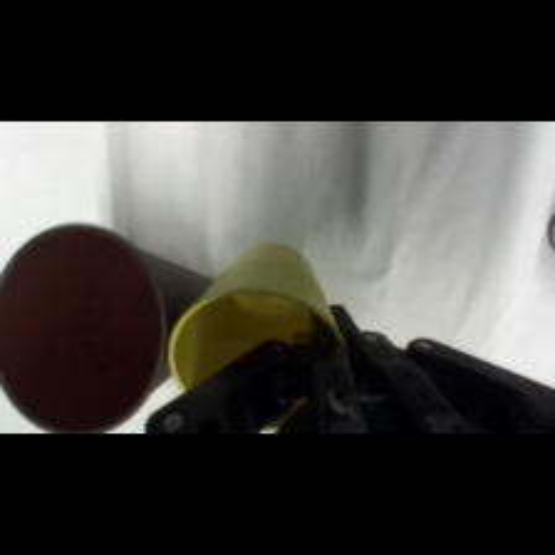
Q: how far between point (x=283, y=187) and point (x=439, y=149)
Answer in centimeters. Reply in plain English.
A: 12.4 cm
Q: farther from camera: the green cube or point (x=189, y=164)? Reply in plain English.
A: This photo doesn't show any green cube.
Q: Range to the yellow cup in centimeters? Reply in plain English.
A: Approximately 19.3 cm.
